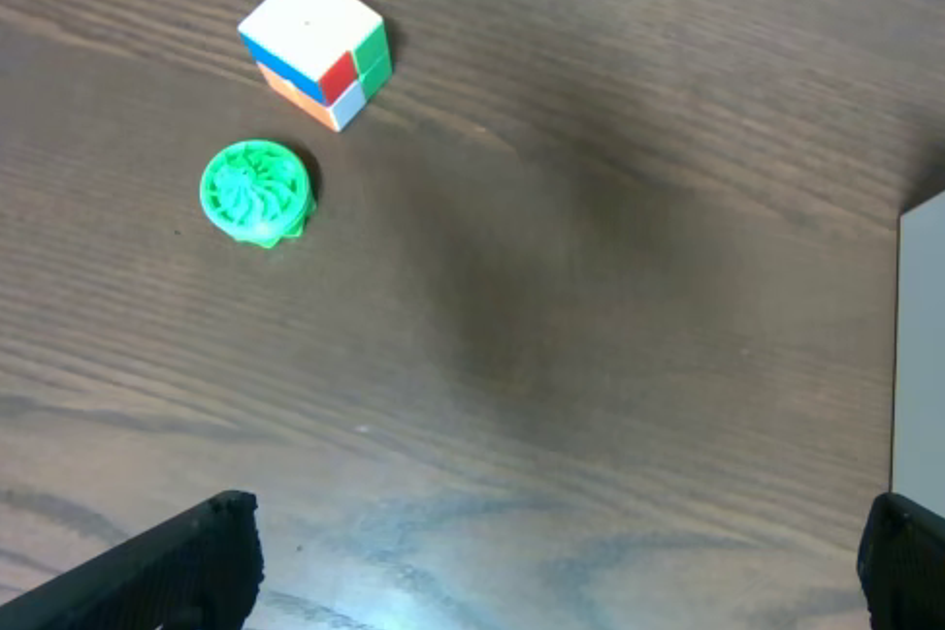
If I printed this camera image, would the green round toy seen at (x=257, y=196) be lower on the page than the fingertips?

No.

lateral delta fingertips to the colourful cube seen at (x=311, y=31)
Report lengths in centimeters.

Roughly 11.8cm to the left for the colourful cube seen at (x=311, y=31).

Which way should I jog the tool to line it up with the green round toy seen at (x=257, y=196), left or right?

It's left for the green round toy seen at (x=257, y=196).

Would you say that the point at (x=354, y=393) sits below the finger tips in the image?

No.

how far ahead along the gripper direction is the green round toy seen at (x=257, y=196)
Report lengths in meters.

Estimated 0.233m.

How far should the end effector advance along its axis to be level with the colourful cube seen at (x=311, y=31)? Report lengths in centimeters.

Approximately 26.4cm.

